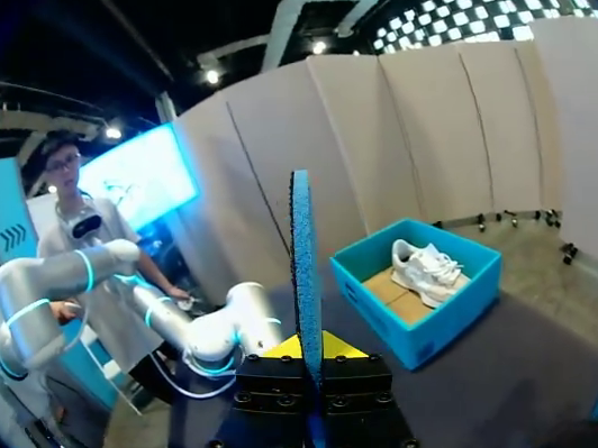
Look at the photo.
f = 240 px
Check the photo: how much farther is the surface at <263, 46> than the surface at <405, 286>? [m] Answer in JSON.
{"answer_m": 3.81}
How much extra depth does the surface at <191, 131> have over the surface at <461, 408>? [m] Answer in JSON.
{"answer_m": 1.44}
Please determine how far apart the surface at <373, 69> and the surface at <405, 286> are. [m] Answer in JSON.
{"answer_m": 1.96}
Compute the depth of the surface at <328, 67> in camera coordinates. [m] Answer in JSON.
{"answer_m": 1.54}
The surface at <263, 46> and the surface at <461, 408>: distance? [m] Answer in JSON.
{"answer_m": 6.29}
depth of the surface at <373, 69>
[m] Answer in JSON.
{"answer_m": 1.72}
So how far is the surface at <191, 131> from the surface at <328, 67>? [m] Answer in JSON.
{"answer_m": 1.18}
